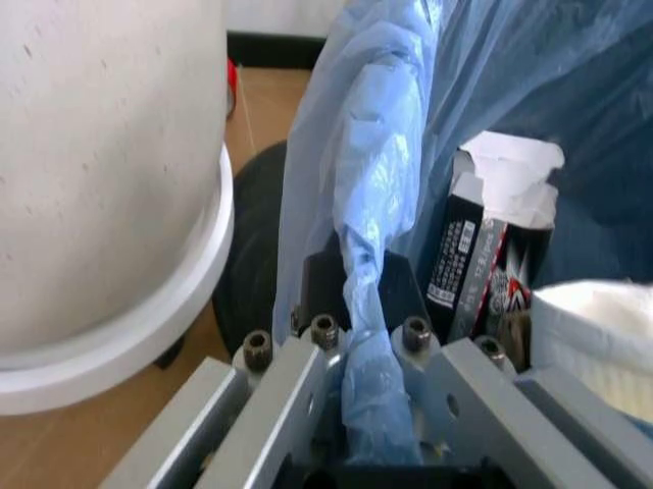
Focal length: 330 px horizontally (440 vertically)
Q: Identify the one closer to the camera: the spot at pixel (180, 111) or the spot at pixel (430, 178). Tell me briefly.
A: The spot at pixel (430, 178) is closest.
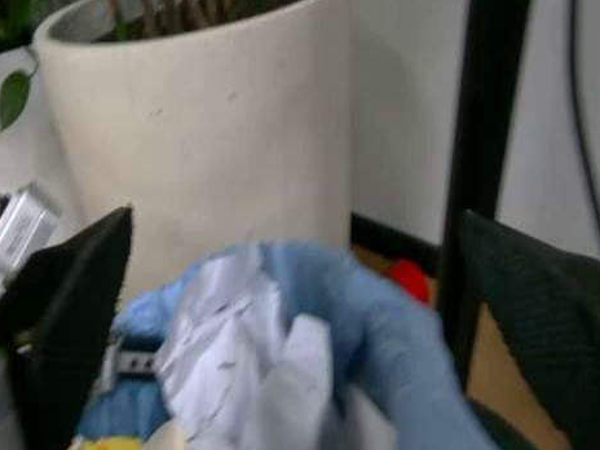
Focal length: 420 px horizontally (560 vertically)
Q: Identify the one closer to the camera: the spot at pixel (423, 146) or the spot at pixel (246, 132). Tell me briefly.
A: The spot at pixel (246, 132) is closest.
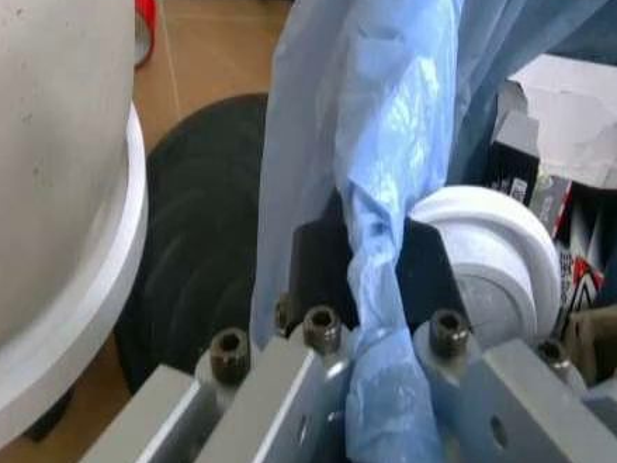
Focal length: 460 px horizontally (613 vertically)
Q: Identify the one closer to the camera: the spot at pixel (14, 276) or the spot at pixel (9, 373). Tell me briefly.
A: The spot at pixel (14, 276) is closest.
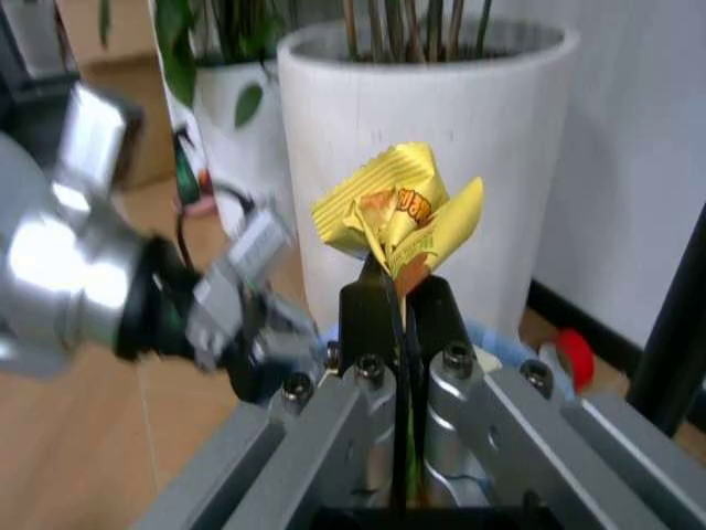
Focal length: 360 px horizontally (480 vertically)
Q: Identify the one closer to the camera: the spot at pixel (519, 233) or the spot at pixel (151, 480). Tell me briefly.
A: The spot at pixel (519, 233) is closest.
